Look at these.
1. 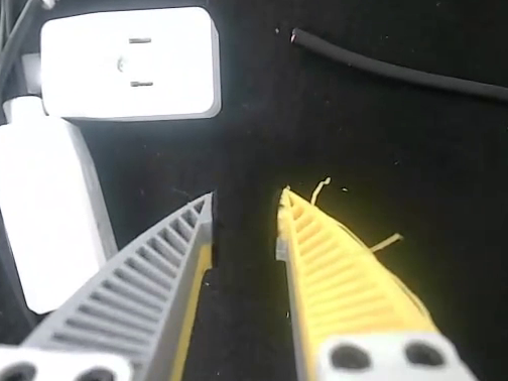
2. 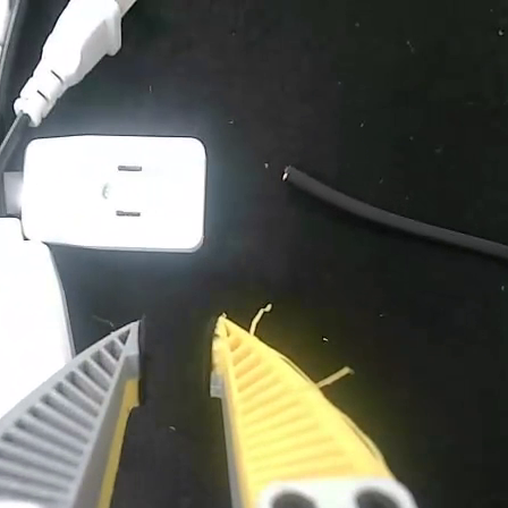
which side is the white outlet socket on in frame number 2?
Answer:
left
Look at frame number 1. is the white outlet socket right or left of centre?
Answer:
left
